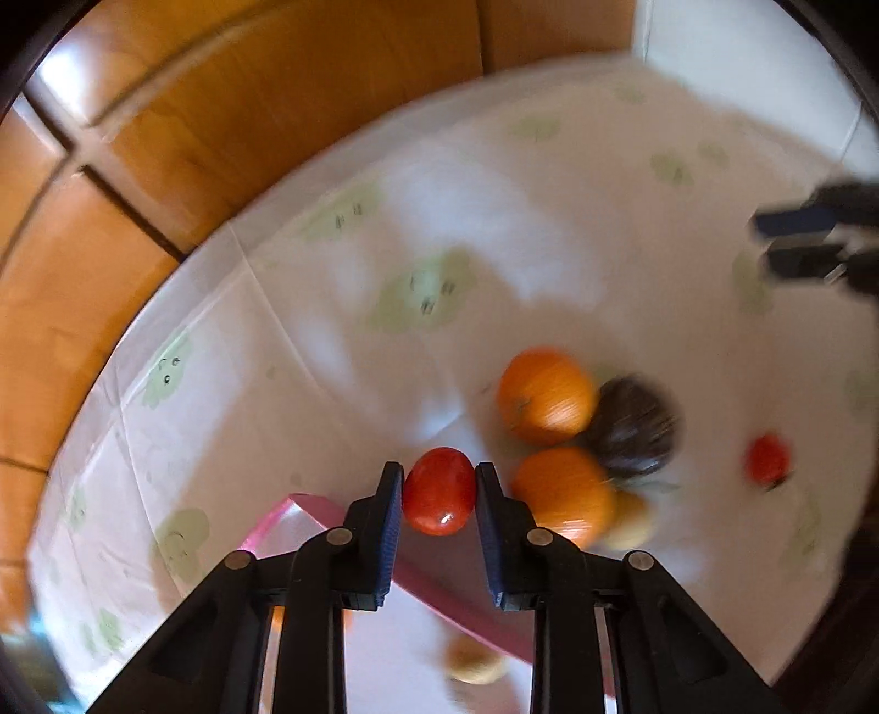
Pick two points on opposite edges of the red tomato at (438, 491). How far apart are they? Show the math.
Real size: about 3.1 cm
Endpoints: (438, 447), (438, 535)
Apparent size = 535 - 447 = 88 px
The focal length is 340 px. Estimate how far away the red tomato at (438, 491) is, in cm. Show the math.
Depth = focal length * real size / apparent size = 340 * 3.1 / 88 = 12.0 cm
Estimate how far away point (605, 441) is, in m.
0.122
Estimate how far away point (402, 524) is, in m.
0.140
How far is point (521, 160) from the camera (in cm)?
20.4
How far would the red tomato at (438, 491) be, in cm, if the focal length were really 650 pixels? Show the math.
Depth = focal length * real size / apparent size = 650 * 3.1 / 88 = 22.9 cm
